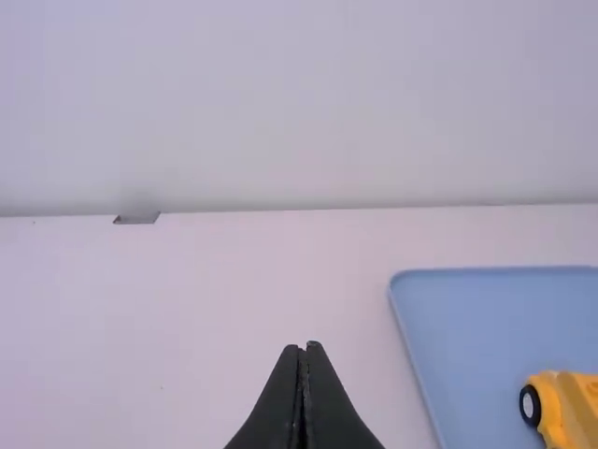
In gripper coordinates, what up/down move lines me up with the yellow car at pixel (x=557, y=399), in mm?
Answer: down: 151 millimeters
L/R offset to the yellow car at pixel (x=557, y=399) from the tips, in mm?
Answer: right: 183 millimeters
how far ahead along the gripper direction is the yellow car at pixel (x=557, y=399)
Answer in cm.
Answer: 11.1 centimeters
